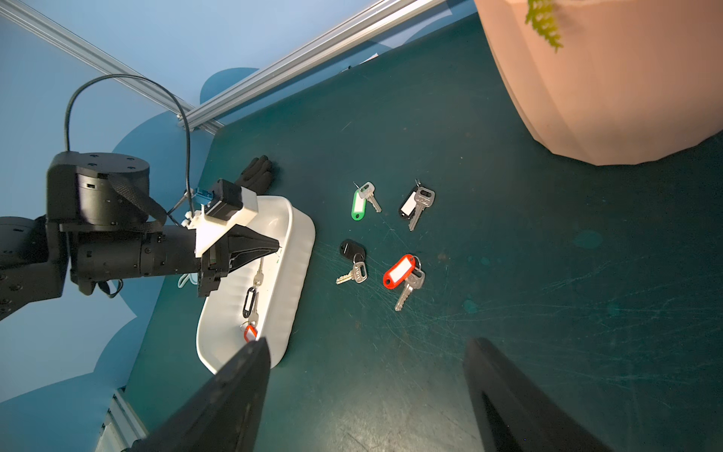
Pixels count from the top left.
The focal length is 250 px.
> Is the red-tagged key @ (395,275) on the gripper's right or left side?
Right, judging by the image.
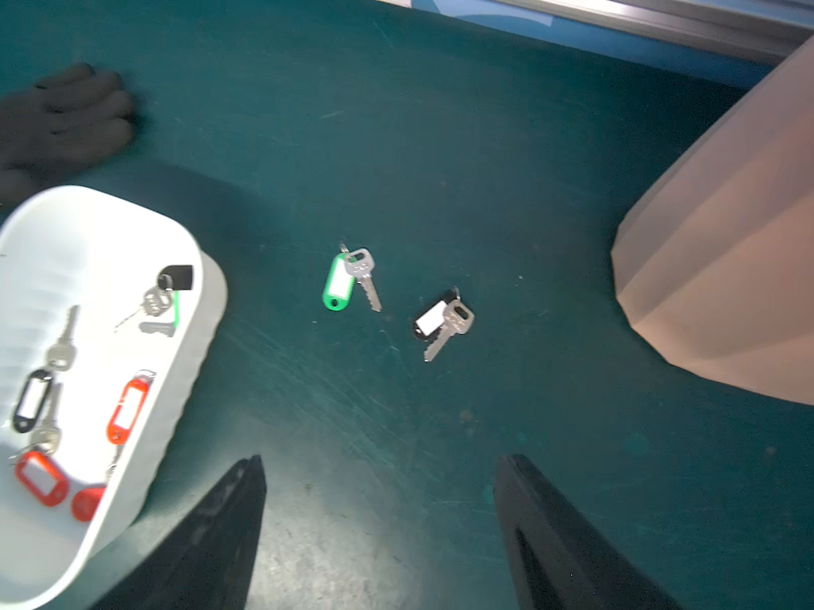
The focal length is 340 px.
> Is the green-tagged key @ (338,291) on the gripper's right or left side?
Left, judging by the image.
